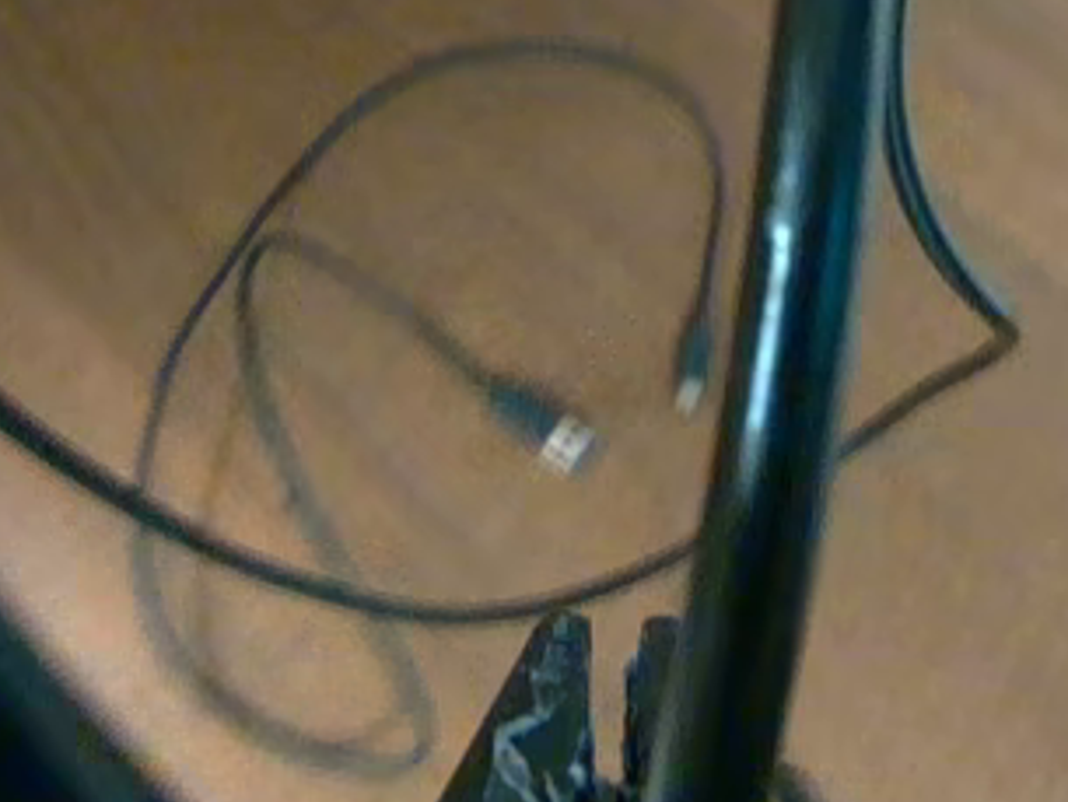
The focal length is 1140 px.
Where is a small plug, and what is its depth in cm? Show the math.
Pixel: (541, 418)
Opposite edges: (501, 378), (583, 460)
Span in the image = sqrt((583 - 501)^2 + (460 - 378)^2) = 116 px
Physical span: about 4.2 cm
Distance from the camera = focal length * physical span / span in the image = 1140 * 4.2 / 116 = 41.3 cm
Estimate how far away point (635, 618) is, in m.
0.387
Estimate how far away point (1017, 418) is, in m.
0.428
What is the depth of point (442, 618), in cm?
38.2
